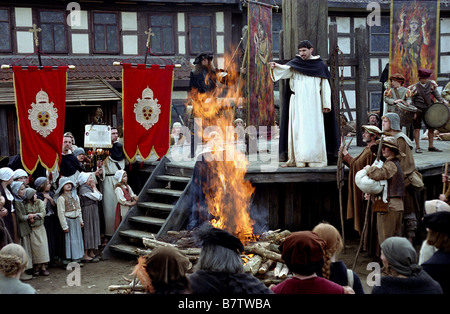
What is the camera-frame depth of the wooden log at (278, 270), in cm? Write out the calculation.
Edge pixels: (280, 262), (275, 276)
Real size across the line of sight ≈ 20.2 cm
Apparent size = √((280 - 275)² + (276 - 262)²) = 15 px
Focal length ≈ 560 px
Distance = focal length · real size / apparent size = 560 · 20.2 / 15 = 754.1 cm
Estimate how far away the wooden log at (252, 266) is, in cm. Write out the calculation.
Edge pixels: (257, 255), (248, 272)
Real size across the line of sight ≈ 25.9 cm
Apparent size = √((257 - 248)² + (272 - 255)²) = 19 px
Distance = focal length · real size / apparent size = 560 · 25.9 / 19 = 763.4 cm
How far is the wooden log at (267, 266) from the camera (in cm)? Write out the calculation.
Edge pixels: (270, 259), (260, 274)
Real size across the line of sight ≈ 24.0 cm
Apparent size = √((270 - 260)² + (274 - 259)²) = 18 px
Distance = focal length · real size / apparent size = 560 · 24.0 / 18 = 746.7 cm
